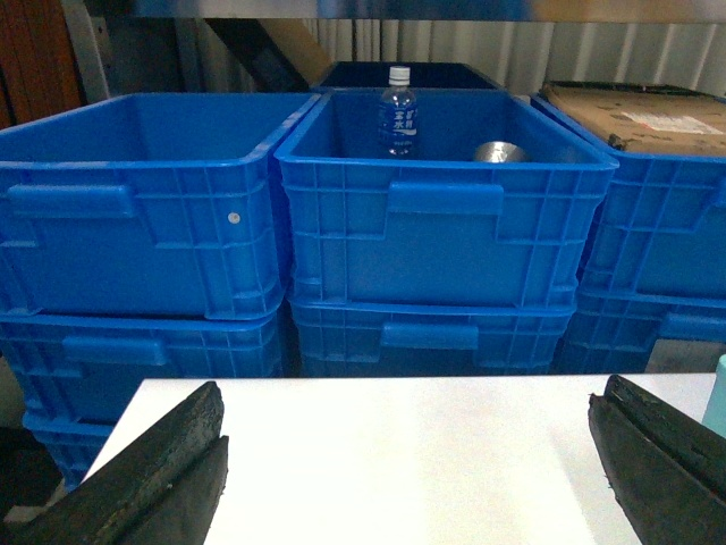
Can you tell me whether the spot at pixel [90, 78] or the white table located at [397, 455] is closer to the camera? Answer in a sentence.

I'd say the white table located at [397, 455].

Can you tell me whether the spot at pixel [491, 401] or the spot at pixel [171, 502] is closer to the camera? Answer in a sentence.

I'd say the spot at pixel [171, 502].

Can you tell me whether the spot at pixel [96, 354] or the spot at pixel [202, 207] is closer to the camera? Answer in a sentence.

I'd say the spot at pixel [202, 207].

